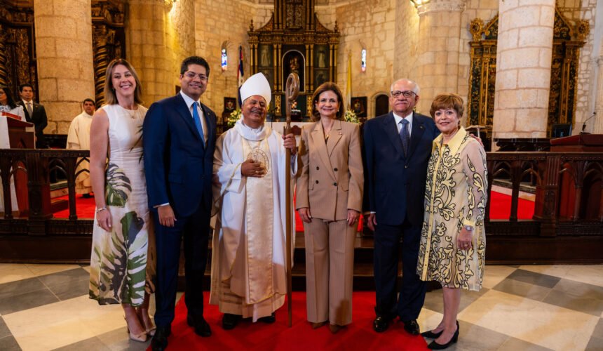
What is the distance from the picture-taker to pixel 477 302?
302 centimetres

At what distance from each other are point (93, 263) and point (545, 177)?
14.8 ft

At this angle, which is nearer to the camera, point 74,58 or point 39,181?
point 39,181

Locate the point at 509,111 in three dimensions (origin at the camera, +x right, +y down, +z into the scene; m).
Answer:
(3.95, -1.22, 6.52)

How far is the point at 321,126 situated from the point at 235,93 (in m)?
12.9

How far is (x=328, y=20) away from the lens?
15.5m

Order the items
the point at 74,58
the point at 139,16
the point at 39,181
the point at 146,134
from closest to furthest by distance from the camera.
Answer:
1. the point at 146,134
2. the point at 39,181
3. the point at 74,58
4. the point at 139,16

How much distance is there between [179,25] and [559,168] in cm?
1096

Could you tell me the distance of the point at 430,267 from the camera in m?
2.35

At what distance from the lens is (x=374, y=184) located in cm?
250

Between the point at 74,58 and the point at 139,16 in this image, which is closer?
the point at 74,58

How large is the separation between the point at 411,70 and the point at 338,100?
1016 cm

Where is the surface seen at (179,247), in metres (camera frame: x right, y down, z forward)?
(-0.84, 0.50, 2.37)

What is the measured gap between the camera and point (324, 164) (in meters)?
2.38

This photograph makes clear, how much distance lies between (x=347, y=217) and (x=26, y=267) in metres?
3.65

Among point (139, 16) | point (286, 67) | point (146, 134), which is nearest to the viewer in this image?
point (146, 134)

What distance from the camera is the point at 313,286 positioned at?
2.46m

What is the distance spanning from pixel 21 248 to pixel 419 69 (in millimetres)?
10267

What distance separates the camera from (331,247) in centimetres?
246

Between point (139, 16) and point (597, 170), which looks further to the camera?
point (139, 16)

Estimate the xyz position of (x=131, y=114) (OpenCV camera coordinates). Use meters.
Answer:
(-1.13, -0.40, 2.28)

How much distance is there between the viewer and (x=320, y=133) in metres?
2.43

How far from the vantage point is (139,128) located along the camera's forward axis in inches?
90.0
